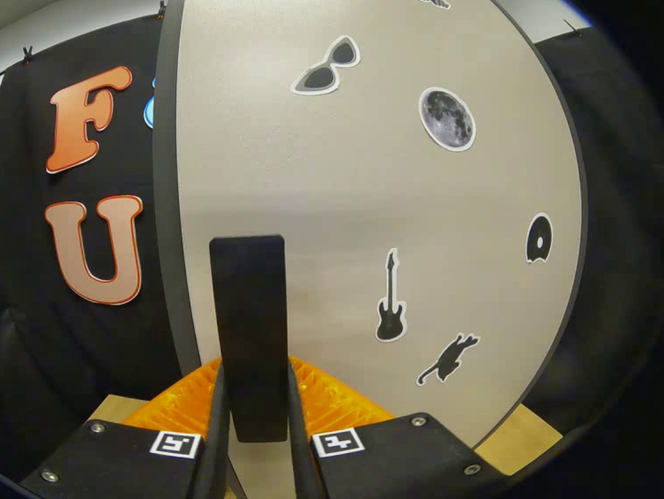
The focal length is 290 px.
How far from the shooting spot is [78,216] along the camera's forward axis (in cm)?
53.7

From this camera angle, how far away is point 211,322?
0.487 feet

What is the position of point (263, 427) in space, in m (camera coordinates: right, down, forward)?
(-0.029, 0.113, 0.125)

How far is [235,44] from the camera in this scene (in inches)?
4.85

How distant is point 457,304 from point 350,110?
16.2cm

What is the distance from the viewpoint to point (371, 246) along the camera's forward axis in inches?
6.50

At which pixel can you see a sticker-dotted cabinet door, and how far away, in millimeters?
(375, 207), 161 millimeters

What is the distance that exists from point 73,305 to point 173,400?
2.537 ft

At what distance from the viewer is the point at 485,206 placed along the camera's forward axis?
7.12 inches

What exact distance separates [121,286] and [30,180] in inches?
21.43

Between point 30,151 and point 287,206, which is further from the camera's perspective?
point 30,151

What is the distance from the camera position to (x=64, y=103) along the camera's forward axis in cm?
46.6

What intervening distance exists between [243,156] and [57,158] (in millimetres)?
893

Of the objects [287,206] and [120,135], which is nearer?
[287,206]

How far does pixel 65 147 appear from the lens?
51.1 cm

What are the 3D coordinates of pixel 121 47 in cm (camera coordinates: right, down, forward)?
(-61.9, -75.9, 48.8)

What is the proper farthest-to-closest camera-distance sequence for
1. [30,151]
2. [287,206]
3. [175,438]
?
[30,151] → [287,206] → [175,438]

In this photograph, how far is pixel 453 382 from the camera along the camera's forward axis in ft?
0.69
